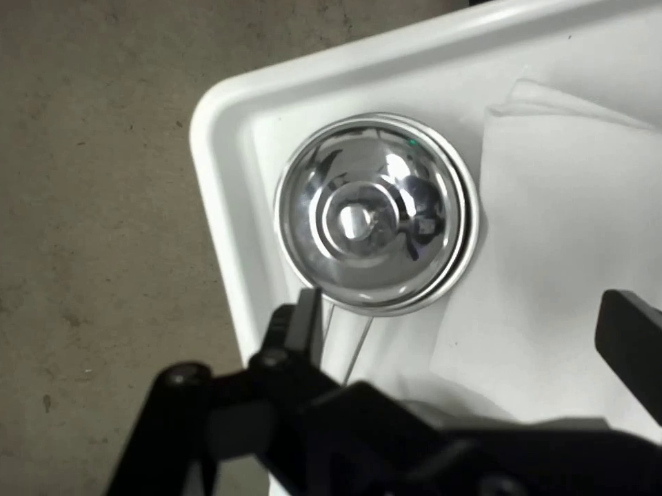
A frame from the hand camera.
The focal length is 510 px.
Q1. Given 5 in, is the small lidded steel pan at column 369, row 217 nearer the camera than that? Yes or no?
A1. no

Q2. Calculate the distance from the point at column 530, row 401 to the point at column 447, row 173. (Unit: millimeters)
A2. 134 mm

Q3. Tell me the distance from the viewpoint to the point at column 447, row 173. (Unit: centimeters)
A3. 23 cm

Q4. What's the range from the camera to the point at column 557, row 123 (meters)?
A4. 0.21 m

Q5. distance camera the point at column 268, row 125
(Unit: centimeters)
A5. 29 cm

